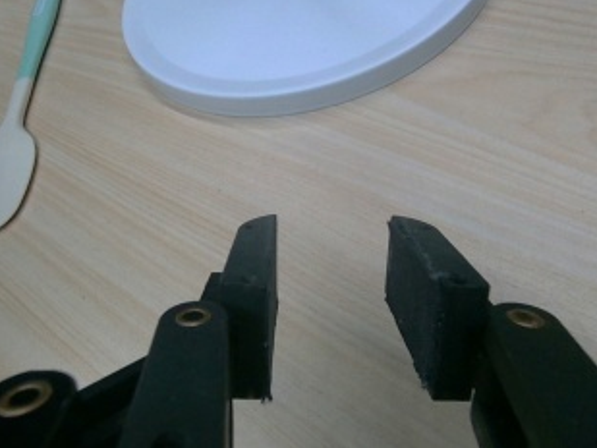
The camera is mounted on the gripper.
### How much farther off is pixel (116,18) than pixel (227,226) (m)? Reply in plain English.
0.09 meters.

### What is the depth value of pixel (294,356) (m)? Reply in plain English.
0.14 meters, roughly.

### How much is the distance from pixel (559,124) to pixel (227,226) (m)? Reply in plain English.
About 0.13 meters, straight-line.

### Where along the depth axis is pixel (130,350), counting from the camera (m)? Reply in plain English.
0.16 meters from the camera.

